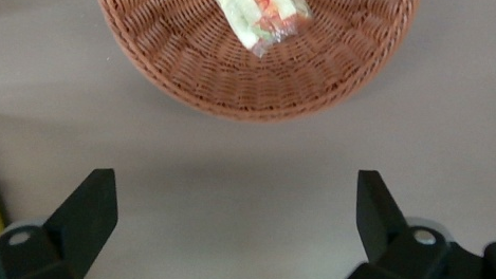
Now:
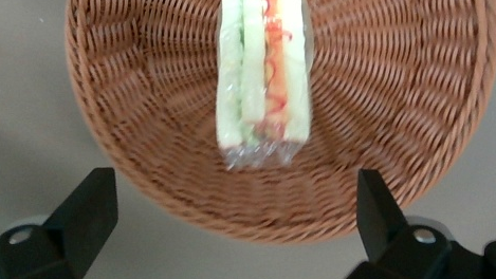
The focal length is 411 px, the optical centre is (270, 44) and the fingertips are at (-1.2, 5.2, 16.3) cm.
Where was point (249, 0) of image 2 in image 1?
out of view
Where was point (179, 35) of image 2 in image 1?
[194, 9]
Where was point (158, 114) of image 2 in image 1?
[217, 68]
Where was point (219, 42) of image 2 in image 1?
out of view
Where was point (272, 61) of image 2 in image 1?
out of view
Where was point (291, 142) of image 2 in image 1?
[287, 19]
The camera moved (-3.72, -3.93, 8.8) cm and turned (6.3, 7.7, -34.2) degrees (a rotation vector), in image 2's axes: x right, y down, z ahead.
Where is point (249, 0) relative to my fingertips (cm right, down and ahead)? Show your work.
Same point in image 1: out of view, so can't triangulate
Depth ≈ 24.9 cm
Right of the camera = (x - centre x) × depth / focal length = (249 - 270) × 24.9 / 411 = -1.3 cm
Down from the camera = (y - centre y) × depth / focal length = (0 - 44) × 24.9 / 411 = -2.7 cm
From the fingertips = (right, down, depth) - fingertips = (-1.3, -2.7, 24.9) - (-1.2, 5.2, 16.3) = (-0.1, -7.9, 8.6) cm
Between the fingers? no
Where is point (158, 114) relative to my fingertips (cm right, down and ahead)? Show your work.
Same point in image 1: (217, 68)
Lens distortion: small
Corrected for the turn = (217, 68) rotated by (-6.3, -7.7, 34.2) degrees = (144, 61)
Disparity in y = 61 - 114 = -53 px
Pixels from centre = 61 - 44 = 17 px
Depth = (focal length × move down - pixels from centre × move ahead) / disparity = (411 × (-3.93) - 17 × 8.8) / (-53) = (-1615.23 - 149.6) / (-53) = -1764.83 / (-53) = 33.3 cm
Right of the camera = (x - centre x) × depth / focal length = (158 - 270) × 33.3 / 411 = -9.1 cm
Down from the camera = (y - centre y) × depth / focal length = (114 - 44) × 33.3 / 411 = 5.7 cm
From the fingertips = (right, down, depth) - fingertips = (-9.1, 5.7, 33.3) - (-1.2, 5.2, 16.3) = (-7.9, 0.5, 17.0) cm
Between the fingers? no
